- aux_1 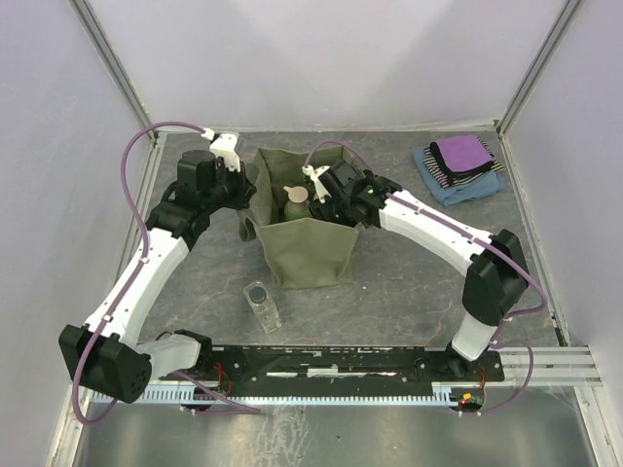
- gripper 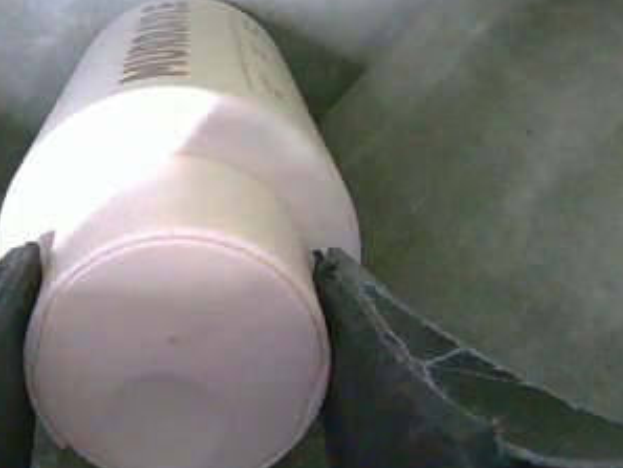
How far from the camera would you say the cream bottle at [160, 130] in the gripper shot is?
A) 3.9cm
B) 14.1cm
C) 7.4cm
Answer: B
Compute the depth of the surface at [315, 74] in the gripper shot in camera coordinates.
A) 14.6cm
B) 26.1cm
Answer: B
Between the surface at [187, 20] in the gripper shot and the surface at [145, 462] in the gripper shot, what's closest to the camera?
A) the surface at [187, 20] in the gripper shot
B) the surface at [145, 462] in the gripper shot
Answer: B
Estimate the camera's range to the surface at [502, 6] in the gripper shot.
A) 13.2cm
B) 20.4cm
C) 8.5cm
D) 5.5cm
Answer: B
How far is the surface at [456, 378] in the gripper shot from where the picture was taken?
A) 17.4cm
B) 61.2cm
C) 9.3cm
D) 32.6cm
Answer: C
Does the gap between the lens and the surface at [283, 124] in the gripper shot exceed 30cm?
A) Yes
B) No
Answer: B
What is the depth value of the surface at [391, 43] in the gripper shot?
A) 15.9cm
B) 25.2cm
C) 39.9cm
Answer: B
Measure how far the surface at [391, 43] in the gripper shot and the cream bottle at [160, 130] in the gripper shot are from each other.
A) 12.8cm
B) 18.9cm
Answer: A
